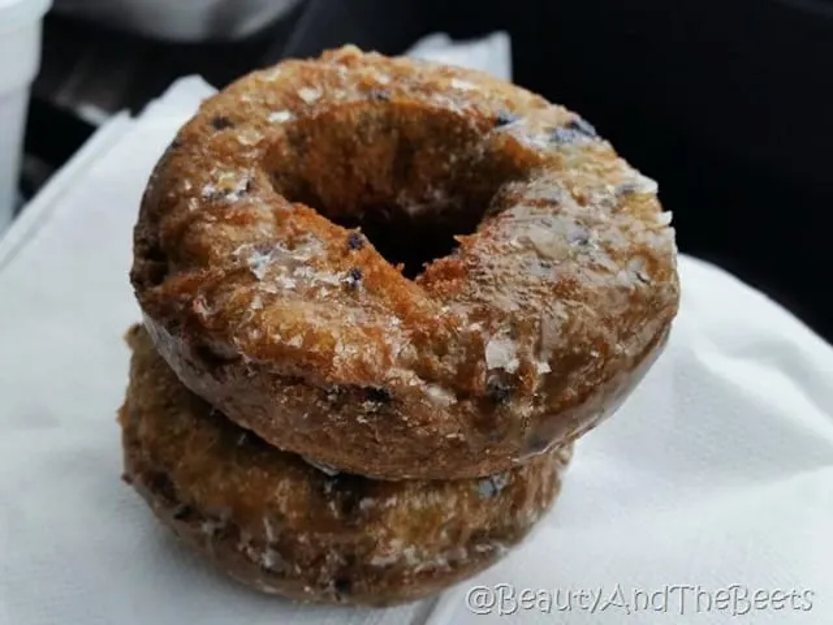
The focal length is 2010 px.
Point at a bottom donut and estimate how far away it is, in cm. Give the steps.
Position in the image: (315, 505)
Endpoints: (124, 451), (503, 552)
Size in the image = √((503 - 124)² + (552 - 451)²) = 392 px
True size ≈ 7.2 cm
Distance = focal length × true size / size in the image = 2010 × 7.2 / 392 = 36.9 cm
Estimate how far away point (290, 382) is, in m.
0.336
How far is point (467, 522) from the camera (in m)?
0.369
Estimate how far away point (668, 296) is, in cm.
35.4
